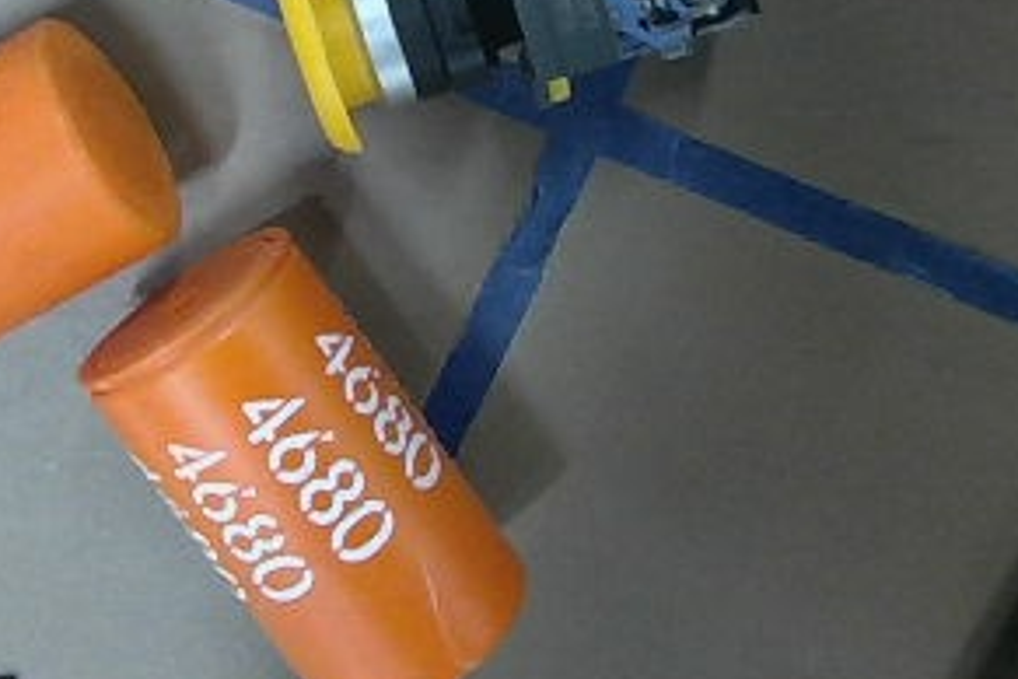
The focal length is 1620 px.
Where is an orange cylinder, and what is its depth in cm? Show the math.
Pixel: (250, 397)
Opposite edges: (212, 558), (415, 409)
Size in the image = sqrt((415 - 212)^2 + (558 - 409)^2) = 252 px
True size: about 4.4 cm
Depth = focal length * true size / size in the image = 1620 * 4.4 / 252 = 28.3 cm
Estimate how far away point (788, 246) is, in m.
0.311
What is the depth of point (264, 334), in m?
0.277
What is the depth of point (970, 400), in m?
0.316
